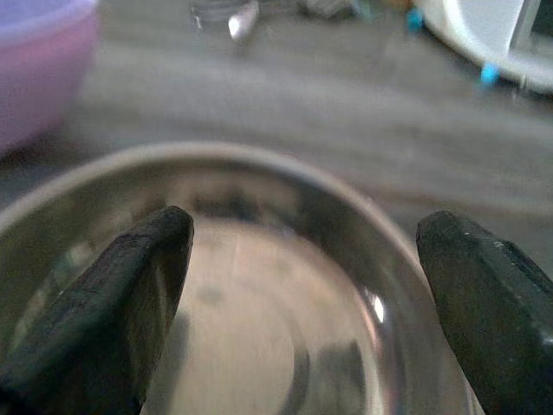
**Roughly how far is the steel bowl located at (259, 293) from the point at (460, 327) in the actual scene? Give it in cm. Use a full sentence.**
Taking depth into account, the steel bowl located at (259, 293) and the point at (460, 327) are 7.0 centimetres apart.

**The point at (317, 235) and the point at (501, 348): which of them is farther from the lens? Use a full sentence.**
In terms of distance to the camera, between the point at (317, 235) and the point at (501, 348) the larger belongs to the point at (317, 235).

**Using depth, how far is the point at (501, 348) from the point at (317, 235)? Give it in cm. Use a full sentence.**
Going straight from the point at (501, 348) to the point at (317, 235) covers 8.1 centimetres.

